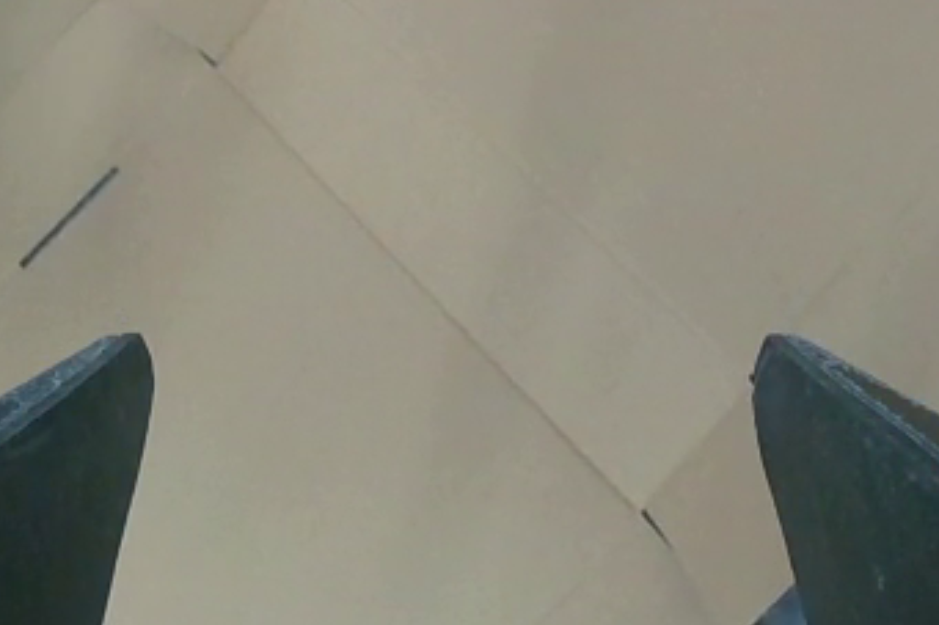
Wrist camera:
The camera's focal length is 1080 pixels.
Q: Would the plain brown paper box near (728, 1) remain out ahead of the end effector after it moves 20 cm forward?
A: Yes.
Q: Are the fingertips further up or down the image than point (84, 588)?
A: Up.
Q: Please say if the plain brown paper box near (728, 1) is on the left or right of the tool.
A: right
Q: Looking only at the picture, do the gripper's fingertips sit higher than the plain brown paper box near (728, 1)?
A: No.
